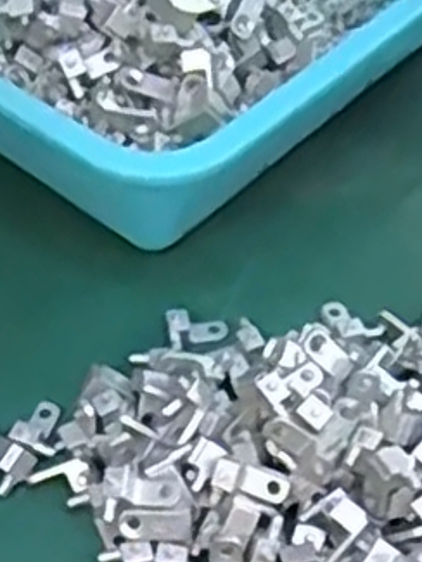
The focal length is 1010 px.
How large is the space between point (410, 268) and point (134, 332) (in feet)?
0.394

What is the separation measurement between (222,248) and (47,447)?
11.7 cm

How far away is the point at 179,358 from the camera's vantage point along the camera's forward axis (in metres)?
0.358

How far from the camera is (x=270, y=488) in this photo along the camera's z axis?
320mm

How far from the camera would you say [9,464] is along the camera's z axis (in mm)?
330

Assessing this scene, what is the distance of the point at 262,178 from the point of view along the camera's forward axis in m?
0.428

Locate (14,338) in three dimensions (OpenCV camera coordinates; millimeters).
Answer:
(-72, 21, 369)

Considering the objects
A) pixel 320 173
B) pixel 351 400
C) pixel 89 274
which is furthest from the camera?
pixel 320 173

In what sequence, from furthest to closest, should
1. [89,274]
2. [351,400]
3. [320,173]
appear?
1. [320,173]
2. [89,274]
3. [351,400]

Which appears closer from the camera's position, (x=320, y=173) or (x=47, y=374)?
(x=47, y=374)

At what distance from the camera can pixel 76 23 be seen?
377 mm

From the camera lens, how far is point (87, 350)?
1.200ft

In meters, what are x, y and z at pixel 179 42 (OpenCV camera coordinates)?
(-0.012, -0.084, 0.368)

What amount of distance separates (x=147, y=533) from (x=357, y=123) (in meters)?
0.222

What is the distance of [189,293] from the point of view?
1.290 ft

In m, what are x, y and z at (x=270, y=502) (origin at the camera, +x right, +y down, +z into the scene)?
(0.019, 0.070, 0.319)

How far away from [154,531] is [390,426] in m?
0.082

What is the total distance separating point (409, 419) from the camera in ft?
1.071

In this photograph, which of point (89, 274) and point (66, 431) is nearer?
point (66, 431)

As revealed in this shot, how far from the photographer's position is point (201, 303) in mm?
392

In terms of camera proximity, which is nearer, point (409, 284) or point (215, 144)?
point (215, 144)

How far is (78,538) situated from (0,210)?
0.150 metres

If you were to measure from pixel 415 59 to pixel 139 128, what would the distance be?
0.585 feet
